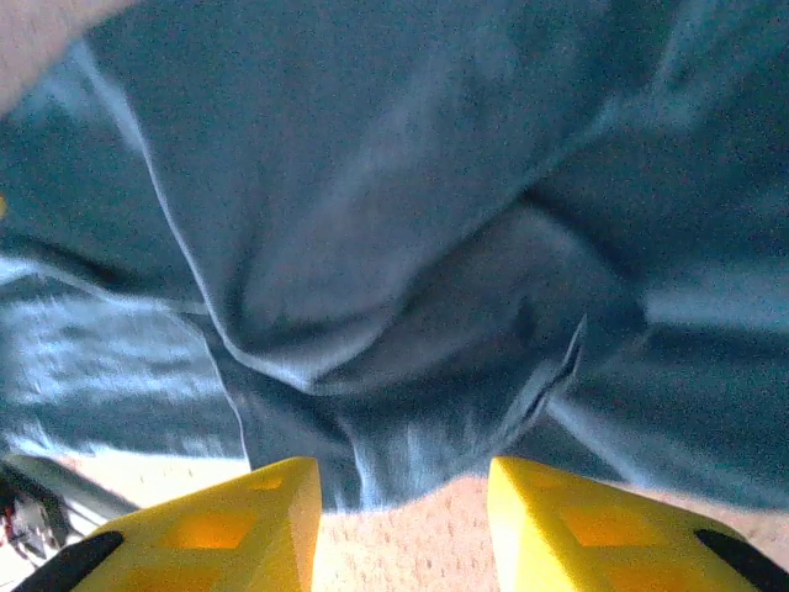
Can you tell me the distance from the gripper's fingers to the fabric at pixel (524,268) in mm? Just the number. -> 84
